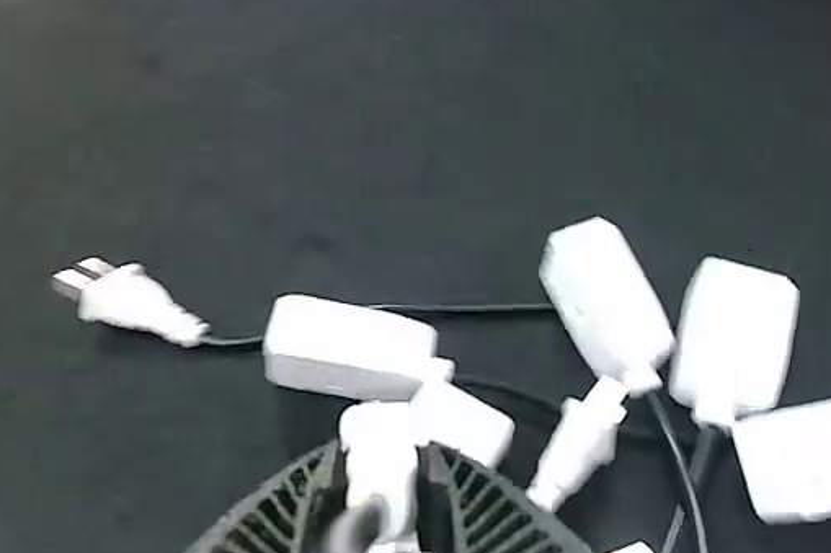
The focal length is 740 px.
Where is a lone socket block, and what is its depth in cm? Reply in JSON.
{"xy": [345, 348], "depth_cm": 22.2}
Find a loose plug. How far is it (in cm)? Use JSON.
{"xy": [116, 291], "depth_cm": 25.1}
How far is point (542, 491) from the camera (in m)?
0.211
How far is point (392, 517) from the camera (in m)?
0.125
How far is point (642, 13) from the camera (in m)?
0.335
